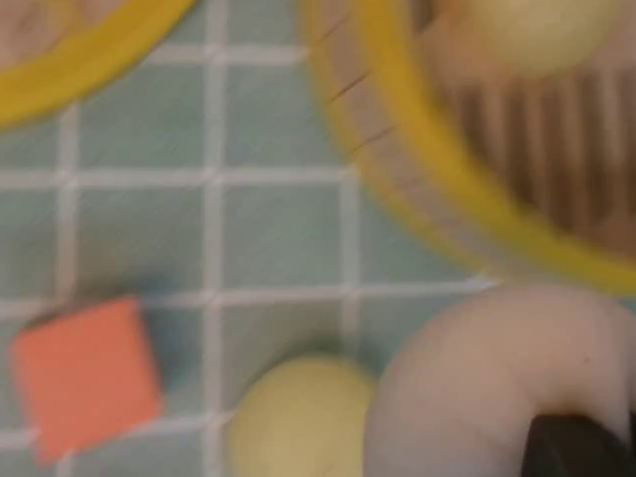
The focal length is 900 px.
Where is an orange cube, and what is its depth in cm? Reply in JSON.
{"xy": [85, 376], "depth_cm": 25.2}
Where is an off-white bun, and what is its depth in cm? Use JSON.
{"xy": [536, 351], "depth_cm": 11.0}
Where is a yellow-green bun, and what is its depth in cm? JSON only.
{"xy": [297, 425], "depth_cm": 26.8}
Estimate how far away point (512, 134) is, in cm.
29.3
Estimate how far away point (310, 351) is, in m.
0.30
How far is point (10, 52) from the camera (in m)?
0.26
